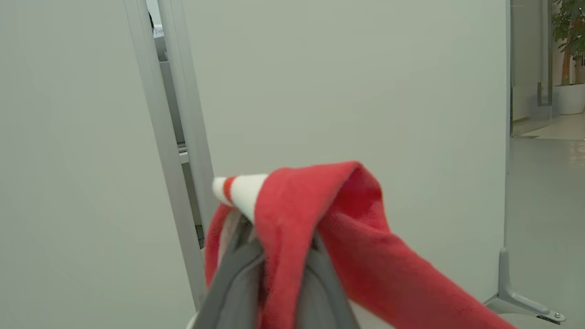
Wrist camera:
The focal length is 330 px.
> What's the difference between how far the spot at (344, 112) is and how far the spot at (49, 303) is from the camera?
27.6 cm
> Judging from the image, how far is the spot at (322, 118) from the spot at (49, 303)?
58.2 cm
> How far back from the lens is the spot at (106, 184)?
48.9 cm
